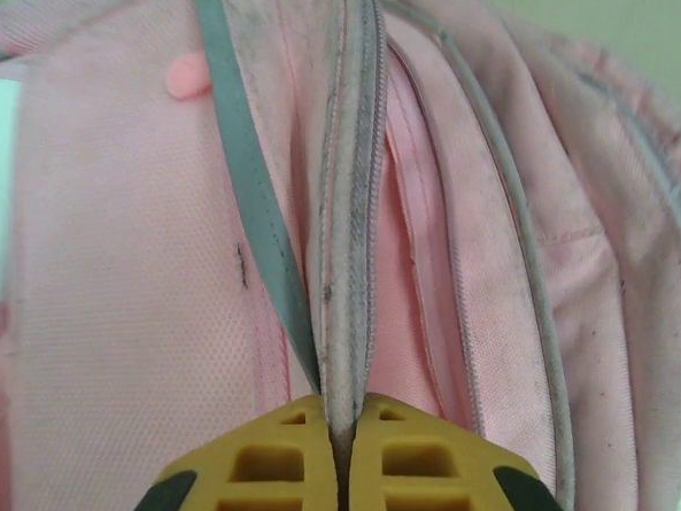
The depth of the point at [459, 349] exceeds that of the point at [481, 475] by 68 mm.
Comparing the point at [527, 425] and the point at [552, 281], the smaller distance from the camera belongs to the point at [527, 425].
Seen from the camera, the point at [458, 128] lies at a depth of 146 mm.
In this image, the depth of the point at [168, 183] is roughly 155 mm.
The camera sees the point at [120, 242] at a depth of 154 mm.
Straight-line distance, the point at [527, 425] to the point at [481, 475]: 77 mm.
